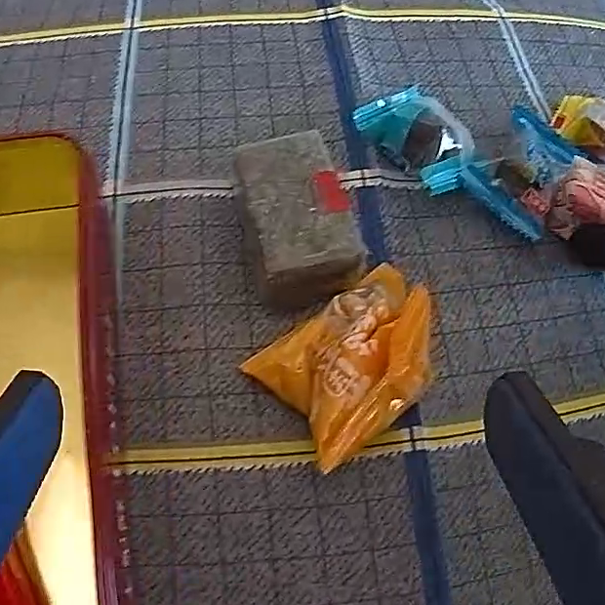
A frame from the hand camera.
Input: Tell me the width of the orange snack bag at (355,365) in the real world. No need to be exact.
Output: The orange snack bag at (355,365): about 6 cm.
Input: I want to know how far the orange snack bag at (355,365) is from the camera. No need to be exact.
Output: 17 cm or so.
